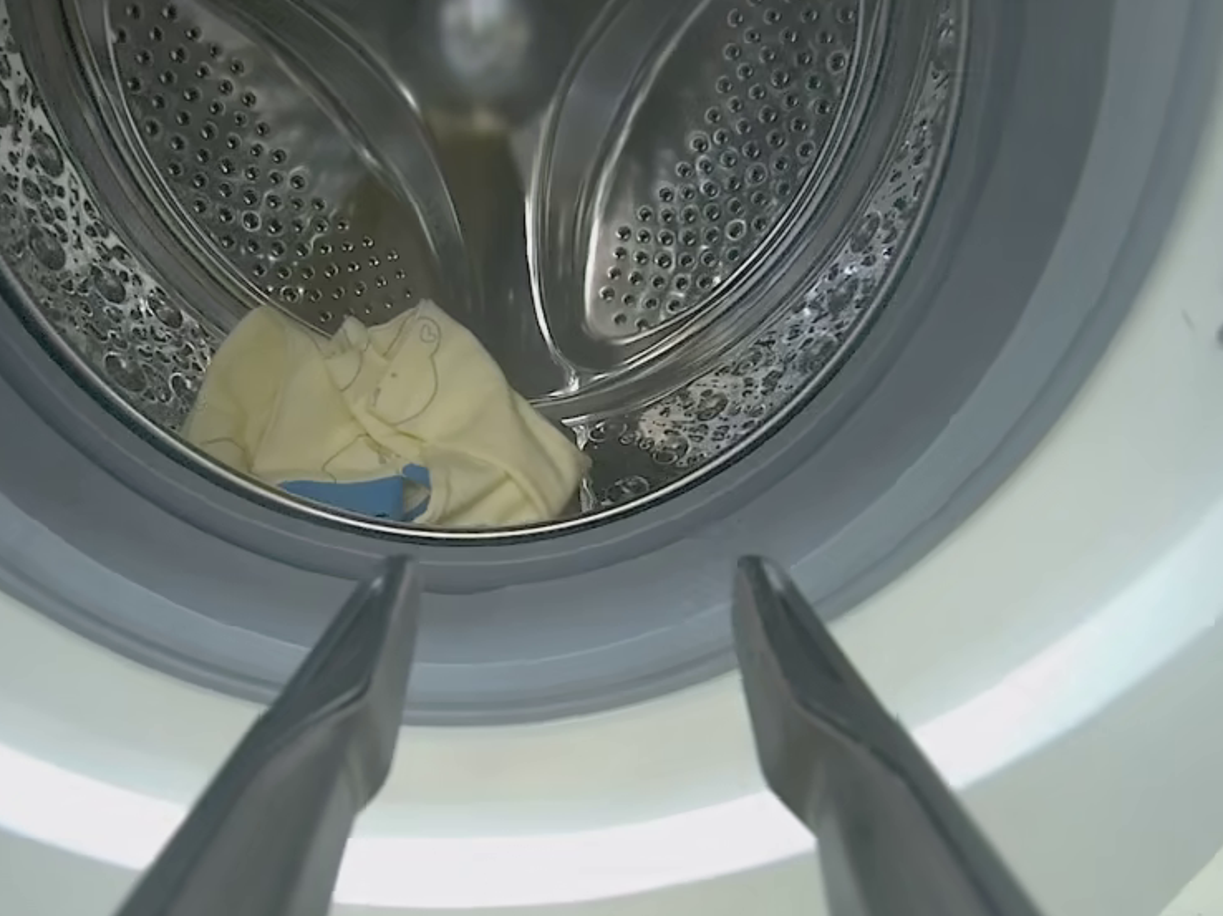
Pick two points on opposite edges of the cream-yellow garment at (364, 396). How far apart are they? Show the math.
True span ≈ 20.9 cm
Edge pixels: (216, 356), (584, 455)
Span in pixels = √((584 − 216)² + (455 − 356)²) = 381 px
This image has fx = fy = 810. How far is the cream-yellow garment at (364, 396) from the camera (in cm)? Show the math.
Depth = focal length × true span ÷ span in pixels = 810 × 20.9 ÷ 381 = 44.4 cm
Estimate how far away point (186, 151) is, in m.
0.494
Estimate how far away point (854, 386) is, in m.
0.242
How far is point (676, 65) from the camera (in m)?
0.481
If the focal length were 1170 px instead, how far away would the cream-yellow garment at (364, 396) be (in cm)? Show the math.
Depth = focal length × true span ÷ span in pixels = 1170 × 20.9 ÷ 381 = 64.2 cm
